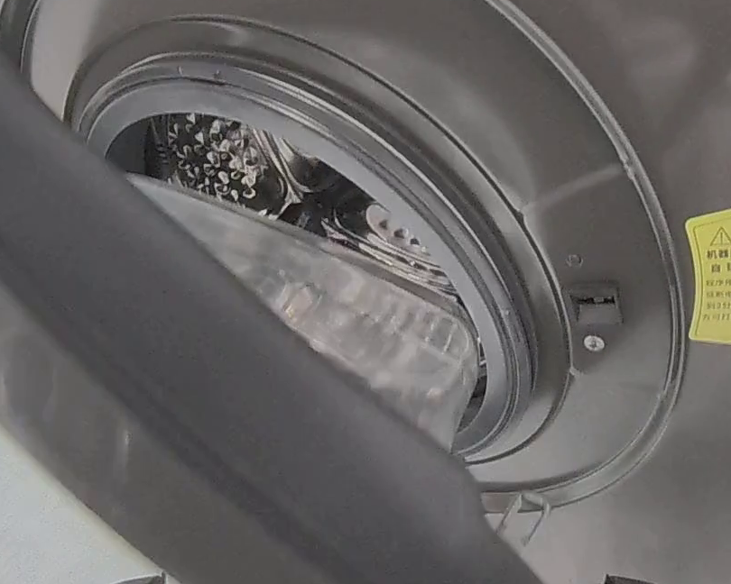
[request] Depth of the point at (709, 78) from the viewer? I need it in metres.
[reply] 0.078 m, roughly.
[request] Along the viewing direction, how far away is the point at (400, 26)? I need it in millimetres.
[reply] About 107 mm from the camera.
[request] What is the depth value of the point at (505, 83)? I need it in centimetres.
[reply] About 10.4 cm.
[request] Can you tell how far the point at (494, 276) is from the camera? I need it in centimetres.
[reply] Looks like 15.4 cm.
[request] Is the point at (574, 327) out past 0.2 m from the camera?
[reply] No
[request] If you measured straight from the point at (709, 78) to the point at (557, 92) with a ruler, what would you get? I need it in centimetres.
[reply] Estimated: 3.3 cm.
